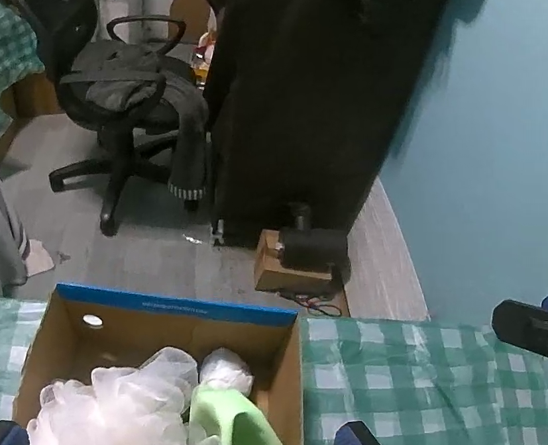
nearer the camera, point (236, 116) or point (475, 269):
point (475, 269)
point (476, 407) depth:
46.2 centimeters
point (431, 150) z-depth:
97.1 centimeters
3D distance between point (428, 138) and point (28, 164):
157.5 centimeters
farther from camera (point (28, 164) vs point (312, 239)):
point (28, 164)
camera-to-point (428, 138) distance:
98.5 centimeters
